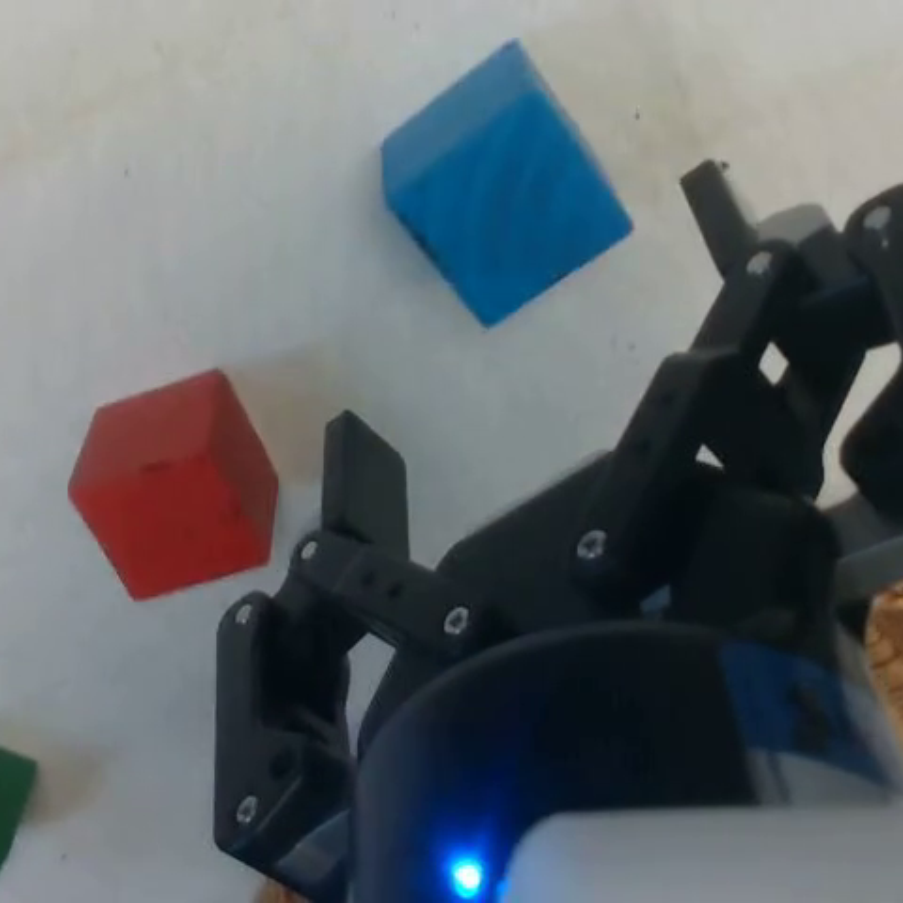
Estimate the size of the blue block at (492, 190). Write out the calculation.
True size: about 4.9 cm
Endpoints: (416, 242), (578, 132)
Size in the image = sqrt((578 - 416)^2 + (242 - 132)^2) = 196 px
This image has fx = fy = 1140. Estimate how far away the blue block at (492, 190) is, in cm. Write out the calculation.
Distance = focal length * true size / size in the image = 1140 * 4.9 / 196 = 28.5 cm
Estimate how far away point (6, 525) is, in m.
0.424
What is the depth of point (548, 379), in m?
0.387
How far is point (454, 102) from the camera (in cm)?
31.6
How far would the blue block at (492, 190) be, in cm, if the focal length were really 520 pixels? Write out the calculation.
Distance = focal length * true size / size in the image = 520 * 4.9 / 196 = 13.0 cm
